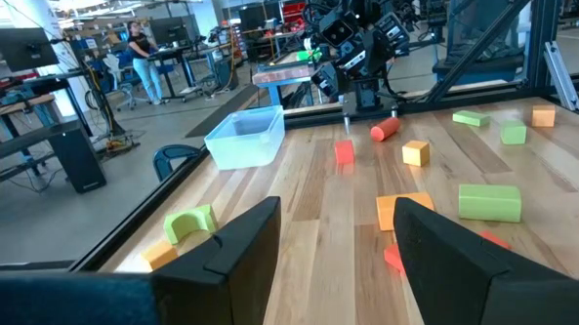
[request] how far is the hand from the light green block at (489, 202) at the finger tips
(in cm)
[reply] Around 29.2 cm to the light green block at (489, 202).
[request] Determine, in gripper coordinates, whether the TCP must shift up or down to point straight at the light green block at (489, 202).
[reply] In the gripper's own frame, the vertical direction toward the light green block at (489, 202) is down.
